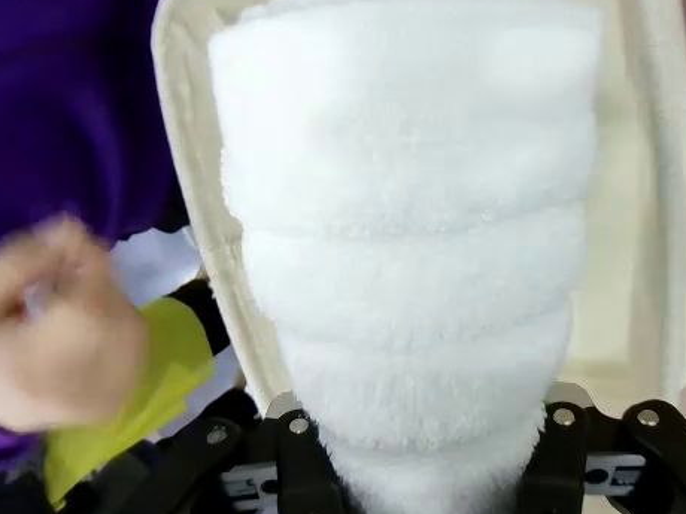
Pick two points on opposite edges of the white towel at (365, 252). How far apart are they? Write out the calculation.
Real size ≈ 5.9 cm
Opposite edges: (242, 252), (582, 252)
Apparent size = 582 − 242 = 340 px
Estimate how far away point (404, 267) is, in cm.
7.9
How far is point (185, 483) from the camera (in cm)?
8.4
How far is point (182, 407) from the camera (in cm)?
166.2
